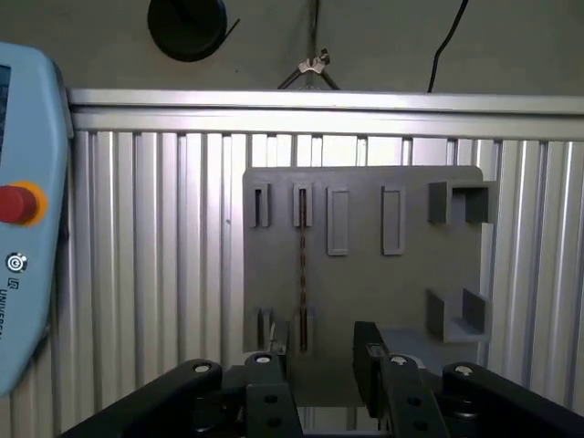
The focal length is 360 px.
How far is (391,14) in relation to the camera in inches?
41.86

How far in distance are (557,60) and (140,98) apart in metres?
1.253

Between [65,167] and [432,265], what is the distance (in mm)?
321

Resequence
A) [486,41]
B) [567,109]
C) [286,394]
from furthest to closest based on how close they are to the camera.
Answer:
[486,41], [567,109], [286,394]

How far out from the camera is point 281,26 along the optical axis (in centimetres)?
107.7

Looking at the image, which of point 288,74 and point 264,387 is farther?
point 288,74

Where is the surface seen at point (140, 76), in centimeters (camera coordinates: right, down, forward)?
(-47.0, -45.5, 111.0)

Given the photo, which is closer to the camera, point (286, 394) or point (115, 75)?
point (286, 394)

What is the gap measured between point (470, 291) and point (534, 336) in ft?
0.270

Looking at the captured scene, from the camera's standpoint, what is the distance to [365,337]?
0.458 ft

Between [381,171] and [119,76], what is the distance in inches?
43.13

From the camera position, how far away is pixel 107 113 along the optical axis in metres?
0.315

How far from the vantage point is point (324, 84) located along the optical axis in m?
0.884

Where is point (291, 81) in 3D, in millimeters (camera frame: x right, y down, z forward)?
(-2, -322, 820)

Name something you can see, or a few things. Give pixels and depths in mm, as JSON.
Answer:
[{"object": "grey tray", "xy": [365, 283], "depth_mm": 315}, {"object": "red button", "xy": [19, 205], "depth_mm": 271}]

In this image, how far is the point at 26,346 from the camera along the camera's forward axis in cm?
30.0

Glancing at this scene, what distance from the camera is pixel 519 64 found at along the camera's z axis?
1068mm

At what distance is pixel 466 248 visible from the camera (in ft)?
1.024
